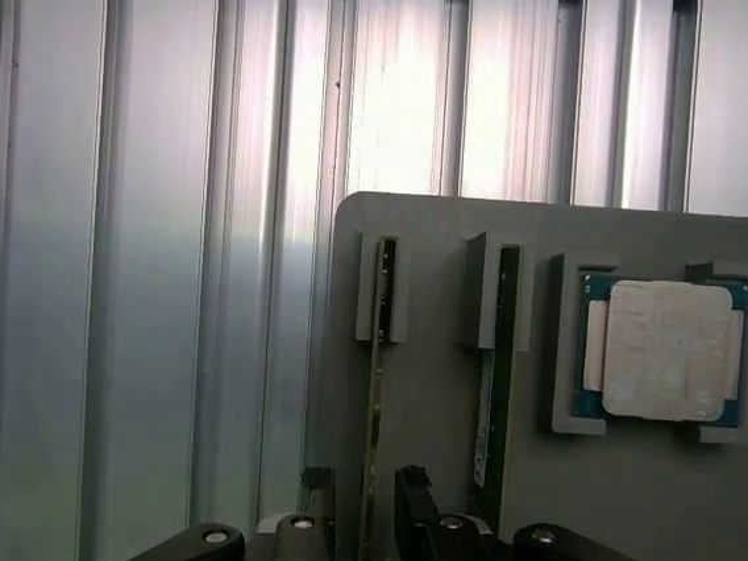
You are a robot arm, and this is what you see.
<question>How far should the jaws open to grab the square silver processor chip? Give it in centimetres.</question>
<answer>about 3.9 centimeters</answer>
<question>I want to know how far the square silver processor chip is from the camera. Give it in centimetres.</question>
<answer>about 15.8 centimeters</answer>
